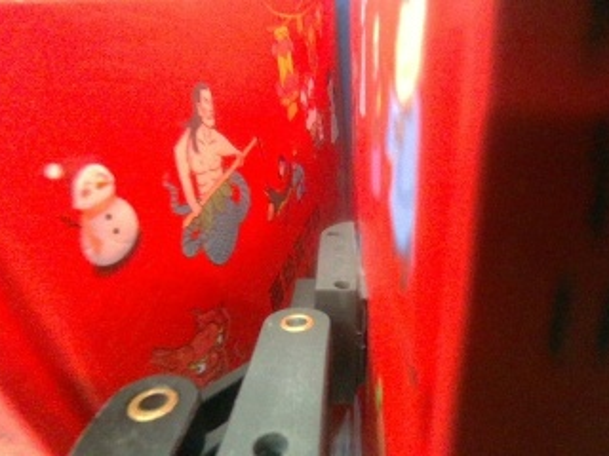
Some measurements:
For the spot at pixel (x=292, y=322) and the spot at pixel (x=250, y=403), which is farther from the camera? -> spot at pixel (x=292, y=322)
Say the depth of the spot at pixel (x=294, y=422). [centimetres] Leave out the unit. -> 5.3
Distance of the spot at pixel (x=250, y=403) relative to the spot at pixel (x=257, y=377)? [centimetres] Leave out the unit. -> 0.5
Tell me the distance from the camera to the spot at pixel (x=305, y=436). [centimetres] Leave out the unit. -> 5.1
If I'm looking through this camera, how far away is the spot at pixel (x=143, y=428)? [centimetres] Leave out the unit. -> 5.6
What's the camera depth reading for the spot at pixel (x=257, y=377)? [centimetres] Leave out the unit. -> 6.2
